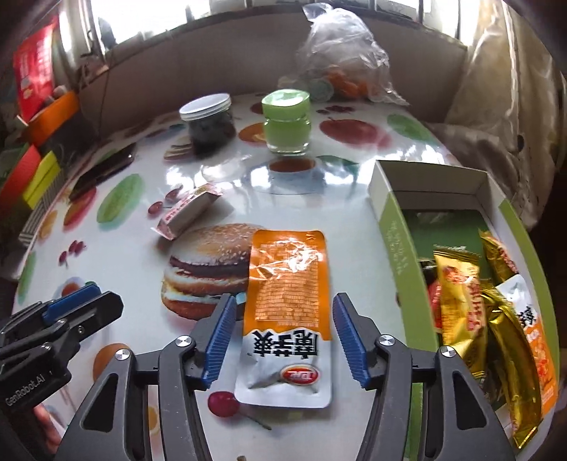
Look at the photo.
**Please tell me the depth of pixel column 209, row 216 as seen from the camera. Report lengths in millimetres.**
186 mm

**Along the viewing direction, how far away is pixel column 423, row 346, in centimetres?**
8.9 cm

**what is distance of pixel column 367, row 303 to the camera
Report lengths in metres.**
0.131 m

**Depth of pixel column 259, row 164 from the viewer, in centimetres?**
22.5 cm

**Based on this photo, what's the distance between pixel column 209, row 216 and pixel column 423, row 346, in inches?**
7.4 in

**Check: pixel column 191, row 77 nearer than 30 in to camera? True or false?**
true

